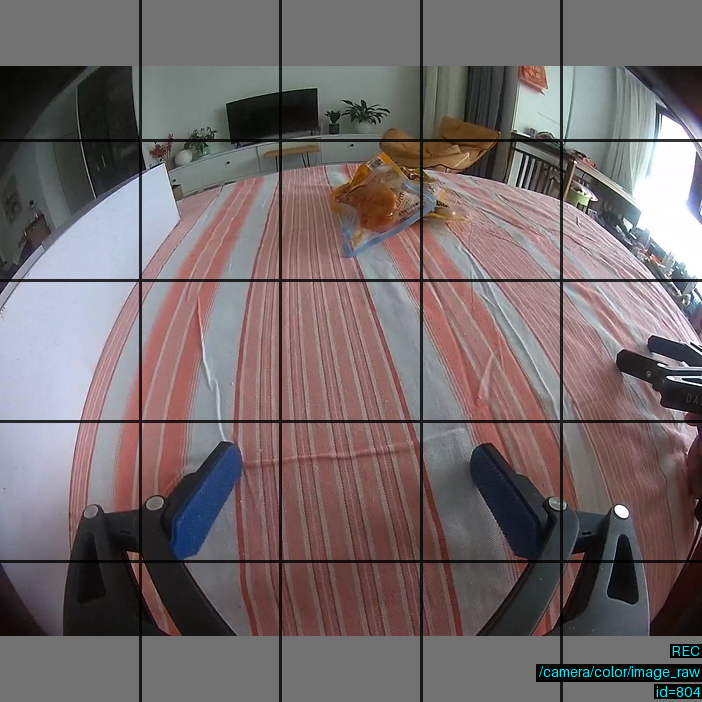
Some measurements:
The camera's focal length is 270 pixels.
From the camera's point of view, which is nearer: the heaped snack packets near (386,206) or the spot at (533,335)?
spot at (533,335)
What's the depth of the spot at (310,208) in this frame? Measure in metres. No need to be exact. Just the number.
0.28
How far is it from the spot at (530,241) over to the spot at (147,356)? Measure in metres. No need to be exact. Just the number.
0.40
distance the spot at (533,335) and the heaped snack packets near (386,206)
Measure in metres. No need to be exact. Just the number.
0.15
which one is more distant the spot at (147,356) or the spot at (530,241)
spot at (530,241)
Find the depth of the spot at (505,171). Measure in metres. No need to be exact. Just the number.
1.64
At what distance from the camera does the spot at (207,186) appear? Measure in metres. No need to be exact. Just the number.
1.95
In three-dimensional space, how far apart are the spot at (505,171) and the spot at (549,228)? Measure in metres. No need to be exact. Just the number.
2.27
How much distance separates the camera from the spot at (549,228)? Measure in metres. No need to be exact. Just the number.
0.30
